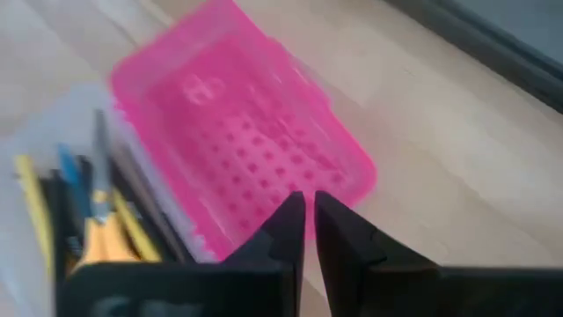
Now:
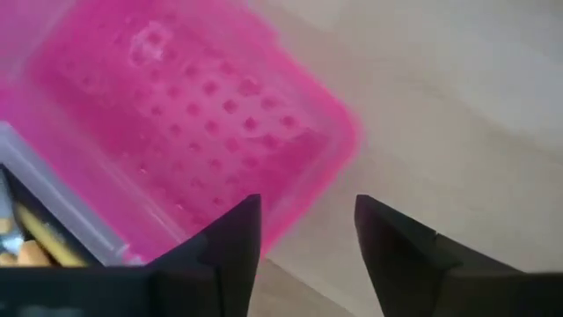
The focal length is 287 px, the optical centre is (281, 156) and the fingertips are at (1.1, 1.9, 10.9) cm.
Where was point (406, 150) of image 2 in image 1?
[408, 198]
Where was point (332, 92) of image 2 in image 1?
[360, 147]
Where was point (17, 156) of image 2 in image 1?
[133, 147]
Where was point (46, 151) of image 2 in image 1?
[148, 148]
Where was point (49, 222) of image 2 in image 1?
[132, 201]
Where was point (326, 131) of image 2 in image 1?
[352, 173]
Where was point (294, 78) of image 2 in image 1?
[334, 133]
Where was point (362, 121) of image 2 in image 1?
[378, 171]
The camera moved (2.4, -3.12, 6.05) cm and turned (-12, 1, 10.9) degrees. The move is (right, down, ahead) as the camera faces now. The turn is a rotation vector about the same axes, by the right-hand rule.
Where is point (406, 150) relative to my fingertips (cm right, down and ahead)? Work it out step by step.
In image 1: (408, 198)
Lens distortion: small
With the camera's turn undone = (408, 198) rotated by (12, -1, -10.9) degrees = (402, 114)
Parallax in y = 114 - 150 = -36 px
Pixels from centre = 114 - 156 = -42 px
Depth = (focal length × move down - pixels from centre × move ahead) / parallax = (287 × (-3.12) - (-42) × 6.05) / (-36) = (-895.44 - (-254.1)) / (-36) = -641.34 / (-36) = 17.8 cm
Right of the camera = (x - centre x) × depth / focal length = (406 - 281) × 17.8 / 287 = 7.8 cm
Down from the camera = (y - centre y) × depth / focal length = (150 - 156) × 17.8 / 287 = -0.4 cm
From the fingertips = (right, down, depth) - fingertips = (7.8, -0.4, 17.8) - (1.1, 1.9, 10.9) = (6.7, -2.3, 6.9) cm
Would closing now pinch that exact spot? no
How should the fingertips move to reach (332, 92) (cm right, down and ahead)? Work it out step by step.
In image 1: (360, 147)
Lens distortion: small
With the camera's turn undone = (360, 147) rotated by (12, -1, -10.9) degrees = (348, 71)
Parallax in y = 71 - 92 = -21 px
Pixels from centre = 71 - 156 = -85 px
Depth = (focal length × move down - pixels from centre × move ahead) / parallax = (287 × (-3.12) - (-85) × 6.05) / (-21) = (-895.44 - (-514.25)) / (-21) = -381.19 / (-21) = 18.2 cm
Right of the camera = (x - centre x) × depth / focal length = (332 - 281) × 18.2 / 287 = 3.2 cm
Down from the camera = (y - centre y) × depth / focal length = (92 - 156) × 18.2 / 287 = -4.1 cm
From the fingertips = (right, down, depth) - fingertips = (3.2, -4.1, 18.2) - (1.1, 1.9, 10.9) = (2.1, -6.0, 7.3) cm
Would closing now pinch that exact spot? no
